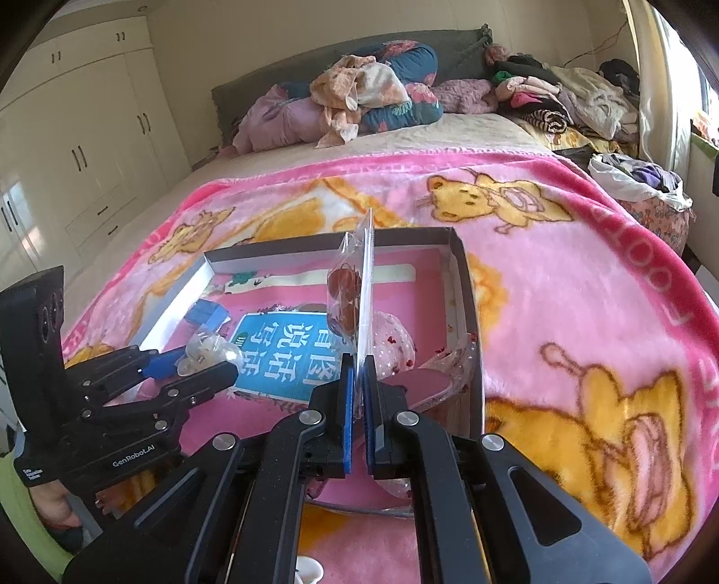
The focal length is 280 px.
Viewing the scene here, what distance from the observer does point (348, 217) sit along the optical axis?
15.16 inches

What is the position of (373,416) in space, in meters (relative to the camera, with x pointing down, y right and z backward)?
(0.039, 0.005, -0.083)

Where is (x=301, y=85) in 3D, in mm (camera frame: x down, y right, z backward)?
(-1386, -372, -1417)

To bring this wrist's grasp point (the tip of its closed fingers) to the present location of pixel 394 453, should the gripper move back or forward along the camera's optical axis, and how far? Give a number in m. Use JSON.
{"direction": "back", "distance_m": 0.062}

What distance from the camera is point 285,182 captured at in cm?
57.0

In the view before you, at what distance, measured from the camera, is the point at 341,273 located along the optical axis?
0.140 m

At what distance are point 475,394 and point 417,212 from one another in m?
0.288

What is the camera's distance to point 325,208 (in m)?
0.419

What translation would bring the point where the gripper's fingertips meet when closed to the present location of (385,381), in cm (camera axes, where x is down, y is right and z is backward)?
(0.9, 1.4, -1.1)

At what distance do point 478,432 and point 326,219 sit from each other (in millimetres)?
345

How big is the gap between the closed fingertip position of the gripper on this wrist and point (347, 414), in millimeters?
47

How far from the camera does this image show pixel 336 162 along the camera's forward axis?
587mm

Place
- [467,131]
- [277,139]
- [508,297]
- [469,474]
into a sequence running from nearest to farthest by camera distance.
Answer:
[469,474] → [508,297] → [467,131] → [277,139]

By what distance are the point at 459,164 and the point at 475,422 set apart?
49.2 cm

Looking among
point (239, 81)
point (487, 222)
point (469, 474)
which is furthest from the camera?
point (239, 81)

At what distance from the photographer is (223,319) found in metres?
0.242

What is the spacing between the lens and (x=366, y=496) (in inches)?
4.73

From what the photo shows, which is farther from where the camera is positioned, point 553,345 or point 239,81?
point 239,81

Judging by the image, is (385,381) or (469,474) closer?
(469,474)

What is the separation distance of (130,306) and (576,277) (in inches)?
23.77

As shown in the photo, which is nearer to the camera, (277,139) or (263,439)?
(263,439)

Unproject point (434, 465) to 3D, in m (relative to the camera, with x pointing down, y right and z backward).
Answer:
(0.042, 0.019, -0.057)

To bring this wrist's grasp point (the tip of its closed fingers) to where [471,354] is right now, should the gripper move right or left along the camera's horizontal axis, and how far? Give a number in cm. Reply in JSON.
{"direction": "right", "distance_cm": 6.1}

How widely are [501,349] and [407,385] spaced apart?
8.7 centimetres

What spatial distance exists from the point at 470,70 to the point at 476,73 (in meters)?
0.039

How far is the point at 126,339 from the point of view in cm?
27.7

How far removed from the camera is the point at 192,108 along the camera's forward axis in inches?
73.05
